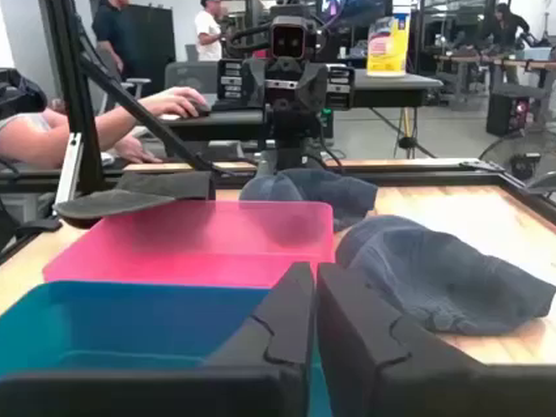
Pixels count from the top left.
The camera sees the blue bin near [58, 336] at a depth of 34.2 cm.
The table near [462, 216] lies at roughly 61.9 cm from the camera.
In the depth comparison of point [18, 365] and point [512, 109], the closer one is point [18, 365].
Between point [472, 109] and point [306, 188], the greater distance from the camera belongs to point [472, 109].
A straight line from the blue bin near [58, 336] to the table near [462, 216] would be 53.5 cm long.
